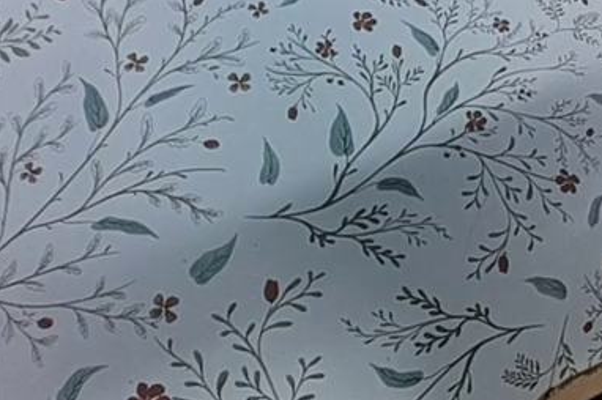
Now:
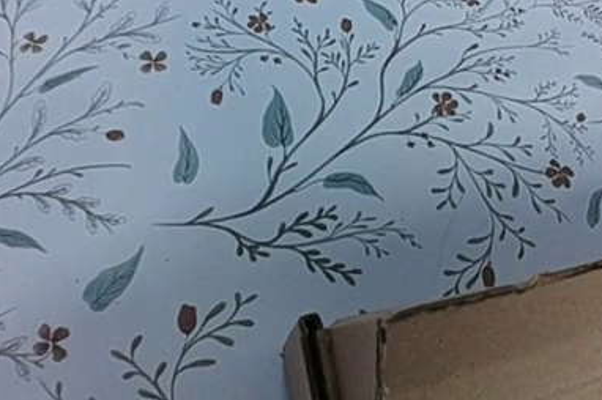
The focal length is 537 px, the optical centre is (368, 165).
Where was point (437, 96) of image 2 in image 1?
[469, 114]
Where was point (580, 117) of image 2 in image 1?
[589, 132]
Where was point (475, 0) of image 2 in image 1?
[505, 26]
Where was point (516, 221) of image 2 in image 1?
[528, 219]
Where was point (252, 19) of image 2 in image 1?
[320, 45]
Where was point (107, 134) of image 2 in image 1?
[205, 143]
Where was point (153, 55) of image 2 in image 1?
[239, 77]
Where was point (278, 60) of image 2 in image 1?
[341, 82]
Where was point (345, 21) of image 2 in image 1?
[396, 47]
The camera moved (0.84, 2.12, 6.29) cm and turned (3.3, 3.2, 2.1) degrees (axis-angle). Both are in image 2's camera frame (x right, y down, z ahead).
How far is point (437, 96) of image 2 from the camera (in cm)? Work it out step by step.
Same point in image 1: (469, 114)
Lens distortion: small
Without the rotation = (469, 114) rotated by (-3.3, -3.2, -2.1) degrees = (437, 142)
Parallax in y = 142 − 96 = 46 px
Pixels from centre = 142 − 165 = -23 px
Depth = (focal length × move down − pixels from centre × move ahead) ÷ parallax = (537 × 2.12 − (-23) × 6.29) ÷ 46 = (1138.44 − (-144.67)) ÷ 46 = 1283.11 ÷ 46 = 27.9 cm
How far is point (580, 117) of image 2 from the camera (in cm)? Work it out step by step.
Same point in image 1: (589, 132)
Lens distortion: too large to triangulate
Depth by eye ≈ 30.5 cm
